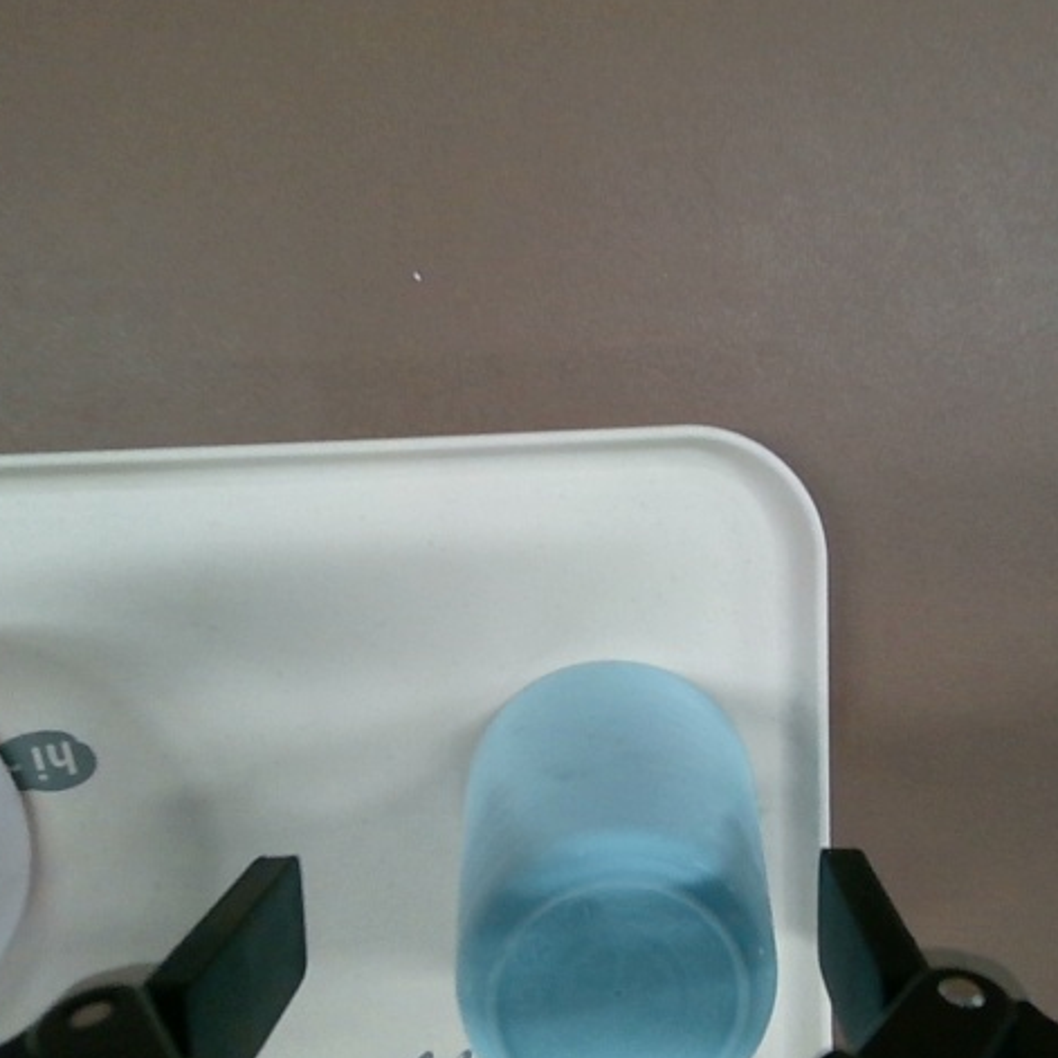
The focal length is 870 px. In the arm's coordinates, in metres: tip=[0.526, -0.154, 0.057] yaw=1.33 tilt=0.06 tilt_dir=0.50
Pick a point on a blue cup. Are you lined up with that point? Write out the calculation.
Blue cup: at (614, 892)
Going straight down, the gripper lands at: (565, 869)
Offset right in the image ≈ 0.008 m
Offset up in the image ≈ 0.010 m (measured in the arm's xy plane; from this camera angle, the point appears below the landing spot)
Image right, in the arm's axes = (cos(yaw), sin(yaw)) = (cos(1.33), sin(1.33)) = (0.238, 0.971)
Image up, in the arm's axes = (-sin(yaw), cos(yaw)) = (-0.971, 0.238)
Move = offset right × image right + offset up × image up = 0.008 × (0.238, 0.971) + 0.010 × (-0.971, 0.238) = (-0.008, 0.010) m
New position = tip + move = (0.526, -0.154) + (-0.008, 0.010) = (0.518, -0.144) m
Length of the move = √((-0.008)² + 0.010²) = 0.013 m
Lined up (within 0.02 m)? 0.013 < 0.02, so yes
